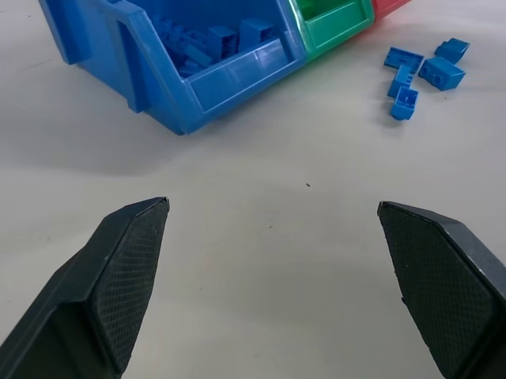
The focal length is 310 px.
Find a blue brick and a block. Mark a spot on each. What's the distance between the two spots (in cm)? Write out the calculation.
Blue brick: at (403, 79), depth ≈ 24.9 cm
Block: at (438, 71), depth ≈ 26.4 cm
Offset in the image plane ≈ 4.0 cm
Depth offset = 26.4 − 24.9 = 1.5 cm
Total distance = √(offset in the image plane² + depth offset²) = √(4.0² + 1.5²) = 4.3 cm
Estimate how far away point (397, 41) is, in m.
0.317
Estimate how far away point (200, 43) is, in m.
0.249
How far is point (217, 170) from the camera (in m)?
0.189
